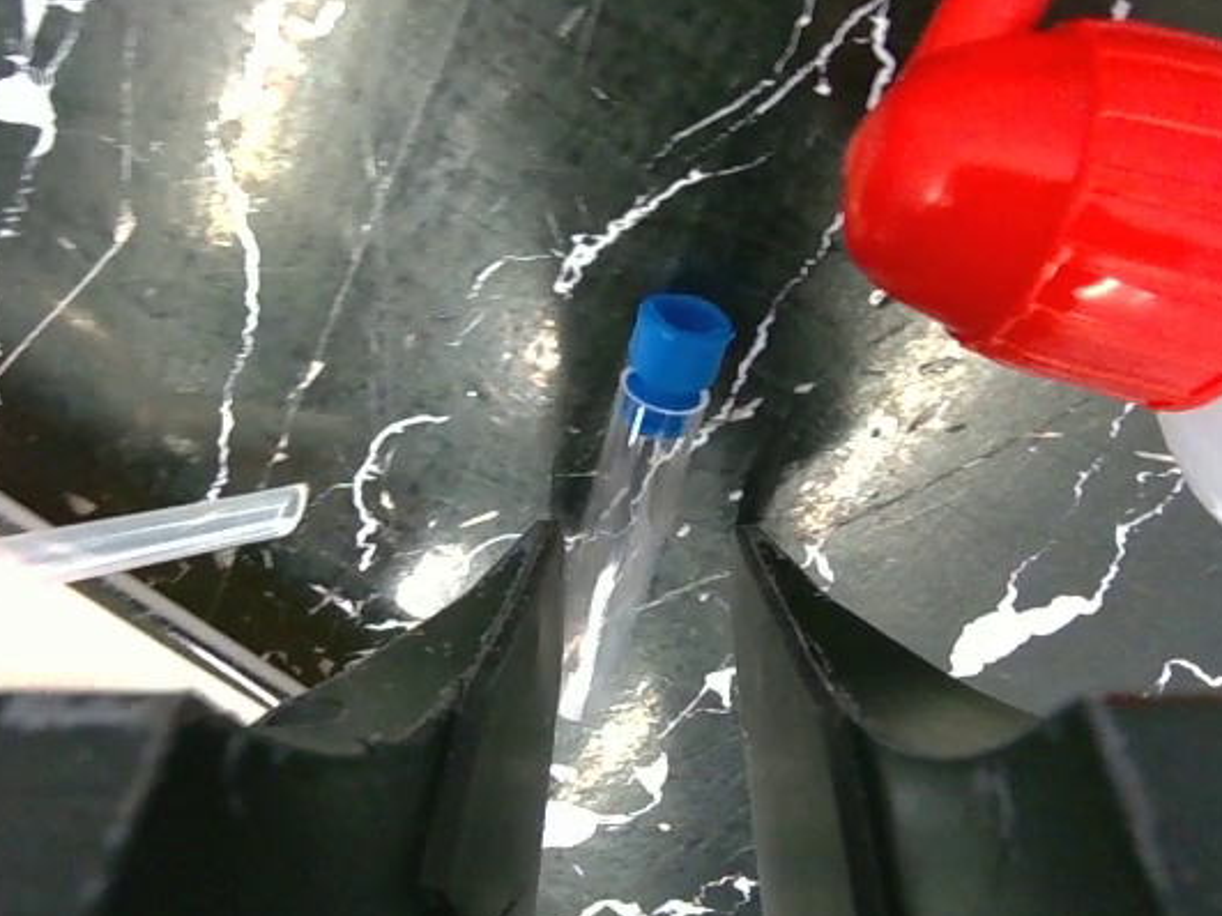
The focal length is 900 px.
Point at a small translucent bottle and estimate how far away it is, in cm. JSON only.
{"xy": [680, 339], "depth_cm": 11.9}
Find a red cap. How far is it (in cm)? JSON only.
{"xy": [1114, 201], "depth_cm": 7.4}
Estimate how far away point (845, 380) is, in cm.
13.5
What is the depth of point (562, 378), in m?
0.14
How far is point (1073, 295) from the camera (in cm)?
7.7
